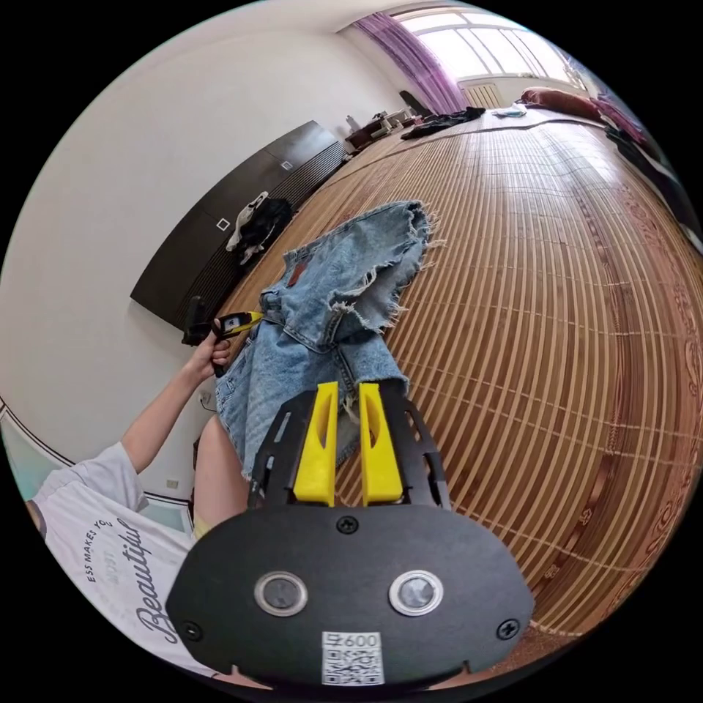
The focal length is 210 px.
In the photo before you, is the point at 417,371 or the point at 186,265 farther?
the point at 186,265

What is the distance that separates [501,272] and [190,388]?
0.623 m

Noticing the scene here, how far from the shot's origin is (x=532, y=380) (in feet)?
0.444

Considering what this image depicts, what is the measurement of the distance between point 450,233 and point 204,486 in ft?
2.292

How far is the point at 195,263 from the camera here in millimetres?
1122

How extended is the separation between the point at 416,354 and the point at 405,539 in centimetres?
20.0

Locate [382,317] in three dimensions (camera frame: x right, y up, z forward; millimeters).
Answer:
(40, 57, 262)

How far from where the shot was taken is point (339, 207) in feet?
2.080

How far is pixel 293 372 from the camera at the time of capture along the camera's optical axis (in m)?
0.302

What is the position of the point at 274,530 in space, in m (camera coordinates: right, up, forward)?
(-0.020, -0.044, 0.040)

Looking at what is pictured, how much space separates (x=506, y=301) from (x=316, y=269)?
0.377m

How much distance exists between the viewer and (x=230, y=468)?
36.6 cm

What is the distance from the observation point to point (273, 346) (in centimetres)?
32.8

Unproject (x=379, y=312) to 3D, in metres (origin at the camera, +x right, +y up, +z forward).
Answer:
(0.037, 0.064, 0.263)

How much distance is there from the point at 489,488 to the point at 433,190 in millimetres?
538

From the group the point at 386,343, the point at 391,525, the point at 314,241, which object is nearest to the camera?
the point at 391,525

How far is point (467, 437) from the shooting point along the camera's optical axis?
0.501ft

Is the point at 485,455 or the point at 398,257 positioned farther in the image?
the point at 398,257

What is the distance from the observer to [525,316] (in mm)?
158

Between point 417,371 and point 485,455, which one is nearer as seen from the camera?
point 485,455

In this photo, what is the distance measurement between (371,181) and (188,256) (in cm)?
133.0

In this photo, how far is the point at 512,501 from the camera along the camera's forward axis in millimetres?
106

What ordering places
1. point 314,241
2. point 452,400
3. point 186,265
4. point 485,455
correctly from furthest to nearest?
point 186,265 → point 314,241 → point 452,400 → point 485,455
